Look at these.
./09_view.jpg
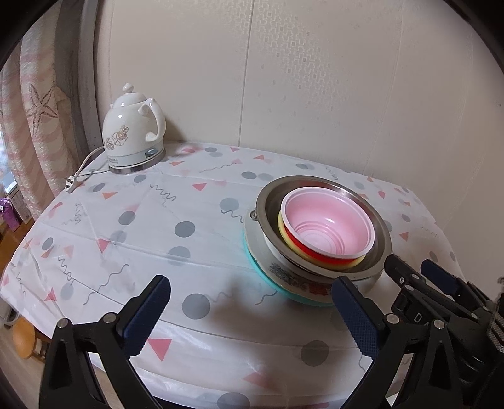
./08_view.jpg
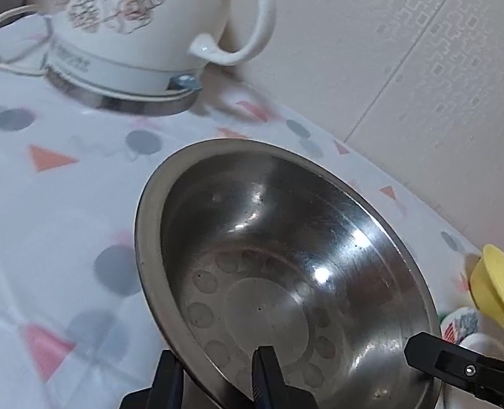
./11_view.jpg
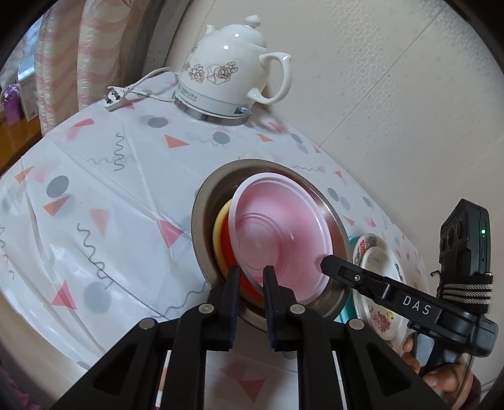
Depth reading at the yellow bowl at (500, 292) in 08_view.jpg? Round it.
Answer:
About 32 cm.
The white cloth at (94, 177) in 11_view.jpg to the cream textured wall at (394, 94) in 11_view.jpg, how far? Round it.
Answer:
That's roughly 54 cm.
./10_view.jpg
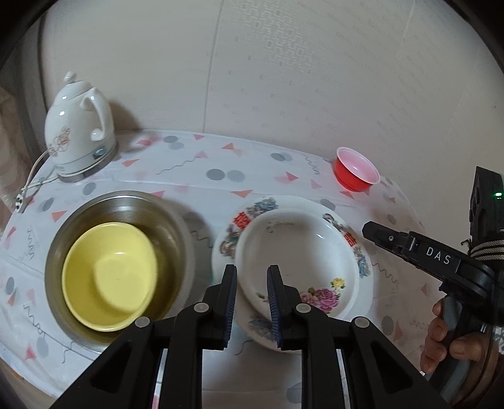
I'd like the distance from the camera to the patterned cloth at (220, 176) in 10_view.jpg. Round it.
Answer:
Close to 32 cm.
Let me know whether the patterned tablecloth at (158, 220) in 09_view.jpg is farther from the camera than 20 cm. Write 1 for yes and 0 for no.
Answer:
1
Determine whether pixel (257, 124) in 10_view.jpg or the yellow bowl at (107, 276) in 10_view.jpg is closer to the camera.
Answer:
The yellow bowl at (107, 276) in 10_view.jpg is nearer the lens.
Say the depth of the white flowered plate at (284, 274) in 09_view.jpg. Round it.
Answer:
19 cm or so.
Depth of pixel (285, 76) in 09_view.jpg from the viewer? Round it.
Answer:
36 cm.
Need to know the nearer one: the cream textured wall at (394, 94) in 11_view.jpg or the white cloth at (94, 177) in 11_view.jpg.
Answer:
That would be the white cloth.
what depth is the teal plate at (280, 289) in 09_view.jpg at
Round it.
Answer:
I'd say 18 cm.
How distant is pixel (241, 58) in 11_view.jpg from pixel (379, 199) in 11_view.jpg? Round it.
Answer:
It's about 51 cm.
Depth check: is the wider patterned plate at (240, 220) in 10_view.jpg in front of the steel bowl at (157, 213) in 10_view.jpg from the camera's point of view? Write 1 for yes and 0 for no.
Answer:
0
